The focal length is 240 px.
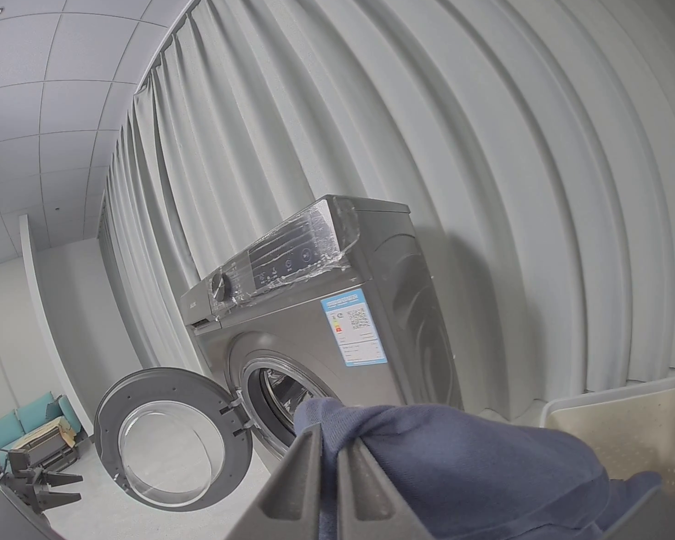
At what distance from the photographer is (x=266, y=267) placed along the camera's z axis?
378 mm

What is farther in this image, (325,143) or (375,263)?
(325,143)

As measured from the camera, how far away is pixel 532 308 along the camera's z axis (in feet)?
2.175

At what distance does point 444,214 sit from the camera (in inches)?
29.17

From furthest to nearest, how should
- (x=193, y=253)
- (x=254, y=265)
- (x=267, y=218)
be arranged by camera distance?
(x=193, y=253) > (x=267, y=218) > (x=254, y=265)

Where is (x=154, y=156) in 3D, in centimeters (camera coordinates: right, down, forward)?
(-125.2, -83.9, 134.3)

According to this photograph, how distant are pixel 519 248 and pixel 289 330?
736 millimetres

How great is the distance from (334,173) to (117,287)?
3.789 meters

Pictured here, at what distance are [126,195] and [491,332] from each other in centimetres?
255.6

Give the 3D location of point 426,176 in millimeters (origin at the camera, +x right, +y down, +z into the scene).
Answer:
(291, -311, 753)

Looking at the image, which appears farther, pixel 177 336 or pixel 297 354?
pixel 177 336

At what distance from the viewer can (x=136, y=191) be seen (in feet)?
4.640

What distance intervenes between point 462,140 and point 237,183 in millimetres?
1005

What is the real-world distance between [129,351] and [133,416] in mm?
3813

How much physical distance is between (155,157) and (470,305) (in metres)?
2.032

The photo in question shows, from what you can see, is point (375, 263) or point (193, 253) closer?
point (375, 263)

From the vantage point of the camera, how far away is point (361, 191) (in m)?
0.861

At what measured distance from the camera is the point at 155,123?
136.6cm

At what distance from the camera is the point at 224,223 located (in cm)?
115.3

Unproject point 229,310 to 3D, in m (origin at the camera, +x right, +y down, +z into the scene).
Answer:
(-0.225, 0.080, 0.463)

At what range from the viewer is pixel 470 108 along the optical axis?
0.628m

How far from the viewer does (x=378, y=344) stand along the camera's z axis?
1.014 feet

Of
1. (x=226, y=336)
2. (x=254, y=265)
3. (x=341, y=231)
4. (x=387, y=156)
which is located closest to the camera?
(x=341, y=231)
